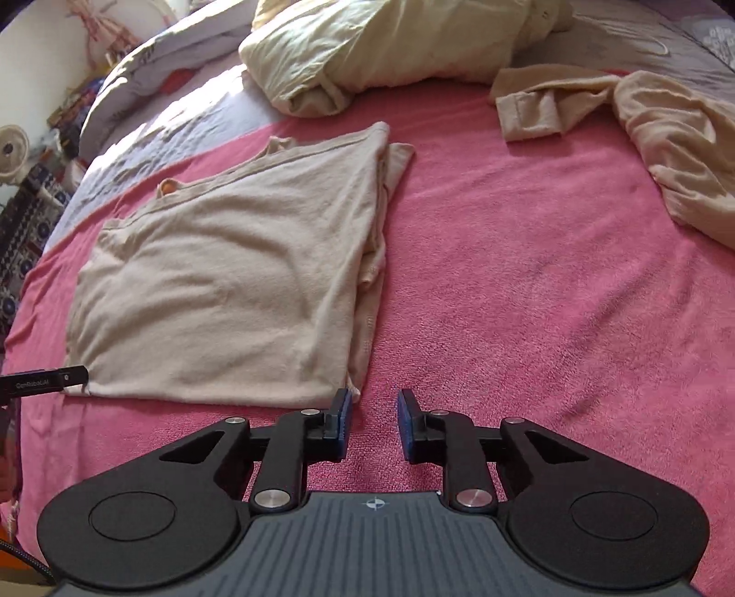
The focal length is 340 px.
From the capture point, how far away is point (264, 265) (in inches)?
9.40

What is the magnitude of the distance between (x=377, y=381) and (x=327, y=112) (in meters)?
0.296

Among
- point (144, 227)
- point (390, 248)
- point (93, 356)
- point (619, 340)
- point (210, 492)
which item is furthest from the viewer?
point (144, 227)

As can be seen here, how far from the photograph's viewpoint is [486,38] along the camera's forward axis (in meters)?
0.257

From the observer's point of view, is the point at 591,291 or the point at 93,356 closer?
the point at 591,291

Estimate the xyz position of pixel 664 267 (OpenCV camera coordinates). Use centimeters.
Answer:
(18.6, -3.1, 16.2)

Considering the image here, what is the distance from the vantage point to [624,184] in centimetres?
19.9

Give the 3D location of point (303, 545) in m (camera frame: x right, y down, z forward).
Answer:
(-0.011, 0.036, 0.045)

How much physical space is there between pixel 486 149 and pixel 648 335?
7.70 inches

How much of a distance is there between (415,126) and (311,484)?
0.308 m

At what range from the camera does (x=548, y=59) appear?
31.1cm

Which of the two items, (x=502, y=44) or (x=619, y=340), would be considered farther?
(x=502, y=44)

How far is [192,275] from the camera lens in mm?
258

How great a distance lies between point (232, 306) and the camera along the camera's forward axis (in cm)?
23.4

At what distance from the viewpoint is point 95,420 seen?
0.768 ft

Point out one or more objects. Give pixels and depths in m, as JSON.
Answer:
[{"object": "folded beige shirt", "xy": [221, 285], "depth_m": 0.243}]

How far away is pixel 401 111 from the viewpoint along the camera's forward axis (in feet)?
1.010

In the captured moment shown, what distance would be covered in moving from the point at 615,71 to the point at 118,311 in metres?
0.625
